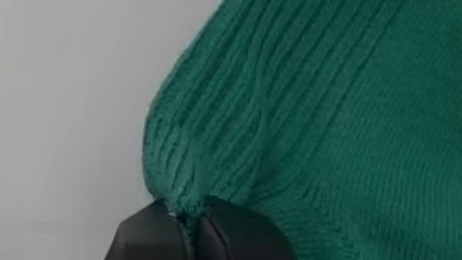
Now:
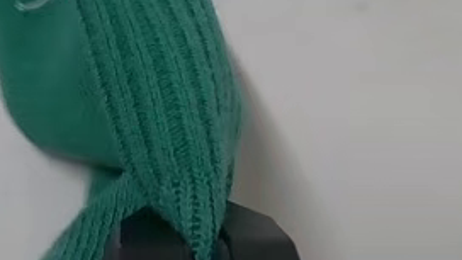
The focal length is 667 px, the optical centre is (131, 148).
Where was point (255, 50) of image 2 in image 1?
out of view
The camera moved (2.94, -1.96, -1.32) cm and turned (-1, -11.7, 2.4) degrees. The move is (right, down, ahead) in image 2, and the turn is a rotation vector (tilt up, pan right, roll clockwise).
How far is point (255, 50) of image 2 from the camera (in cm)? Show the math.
Same point in image 1: out of view, so can't triangulate
Depth by eye ≈ 14.3 cm
